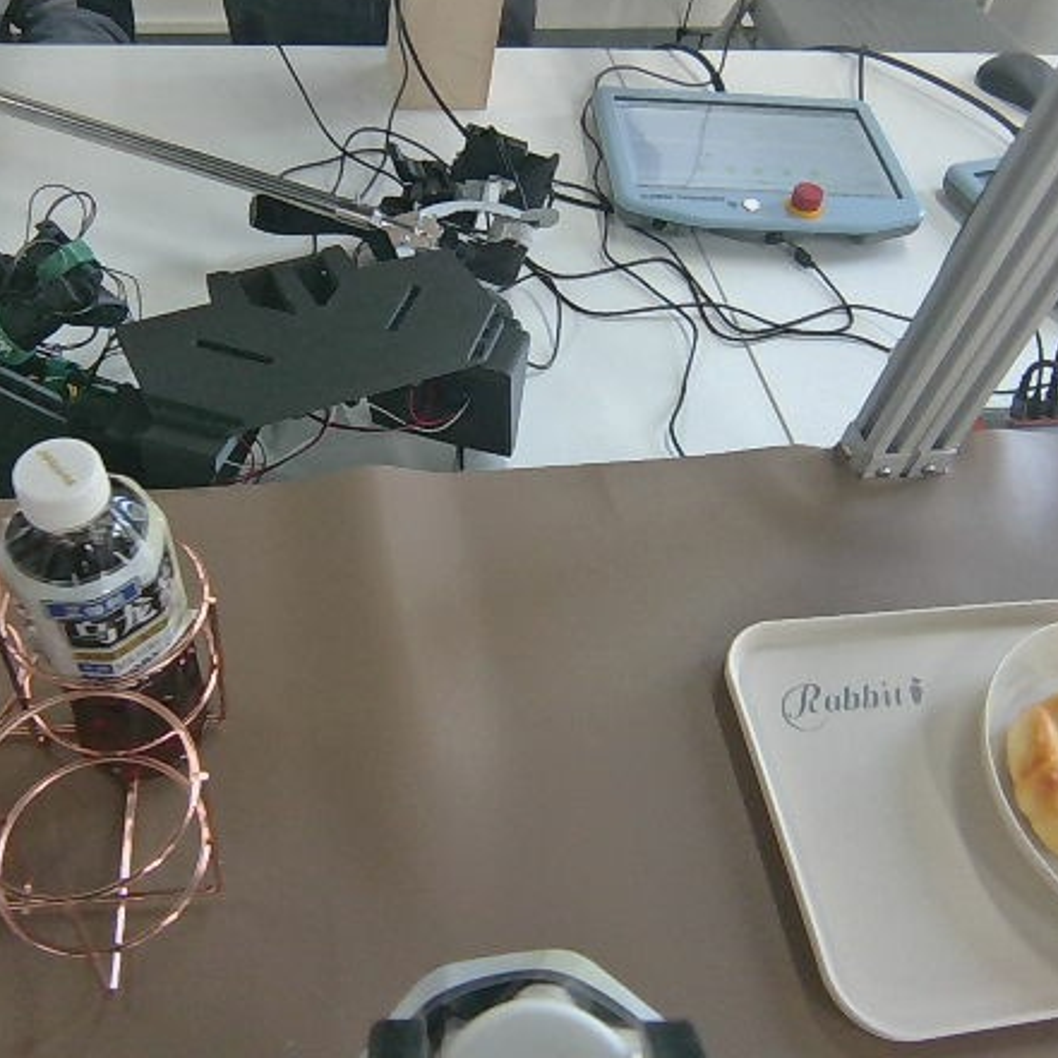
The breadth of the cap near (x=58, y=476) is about 3 centimetres.
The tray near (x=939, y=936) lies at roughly 53 centimetres from the camera.
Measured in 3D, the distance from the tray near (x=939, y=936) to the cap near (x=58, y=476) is 45 centimetres.
